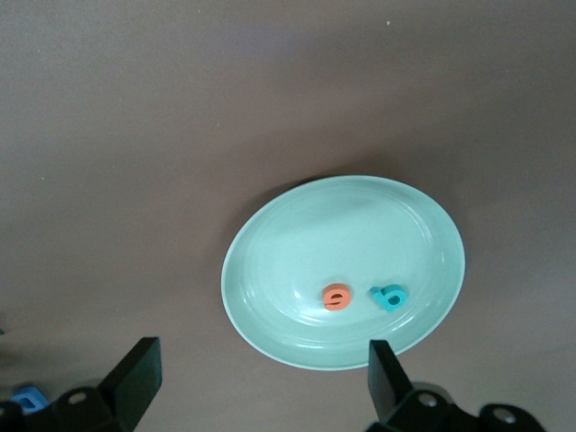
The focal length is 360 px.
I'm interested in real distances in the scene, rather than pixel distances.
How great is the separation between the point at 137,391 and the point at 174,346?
0.248 metres

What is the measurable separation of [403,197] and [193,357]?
0.264 meters

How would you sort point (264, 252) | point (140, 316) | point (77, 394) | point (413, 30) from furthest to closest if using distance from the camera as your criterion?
point (140, 316), point (264, 252), point (413, 30), point (77, 394)

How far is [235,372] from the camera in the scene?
0.380 m

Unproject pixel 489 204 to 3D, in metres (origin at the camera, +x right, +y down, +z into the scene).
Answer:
(0.164, -0.009, 0.286)

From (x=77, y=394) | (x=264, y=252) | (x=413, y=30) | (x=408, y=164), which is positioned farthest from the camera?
(x=264, y=252)

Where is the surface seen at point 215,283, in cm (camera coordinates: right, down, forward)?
(-6.5, 6.0, 32.0)

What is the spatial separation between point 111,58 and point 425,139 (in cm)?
22.0

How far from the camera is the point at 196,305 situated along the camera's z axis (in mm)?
331

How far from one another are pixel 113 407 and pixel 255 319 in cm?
21.1

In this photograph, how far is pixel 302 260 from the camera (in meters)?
0.302

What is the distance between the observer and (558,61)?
0.770 feet

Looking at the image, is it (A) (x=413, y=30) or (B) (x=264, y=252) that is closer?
(A) (x=413, y=30)

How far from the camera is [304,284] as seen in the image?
0.314 m

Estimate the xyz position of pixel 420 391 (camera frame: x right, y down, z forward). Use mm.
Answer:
(41, 54, 107)

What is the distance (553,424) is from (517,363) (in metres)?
0.143

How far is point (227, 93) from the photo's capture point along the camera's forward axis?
24.1cm

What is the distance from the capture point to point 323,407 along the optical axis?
0.414 metres

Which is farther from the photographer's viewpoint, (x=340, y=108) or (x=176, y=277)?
(x=176, y=277)

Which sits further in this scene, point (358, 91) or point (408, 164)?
point (408, 164)

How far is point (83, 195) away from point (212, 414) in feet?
0.965

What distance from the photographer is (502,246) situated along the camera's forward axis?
30.7cm

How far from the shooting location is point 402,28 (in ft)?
0.734
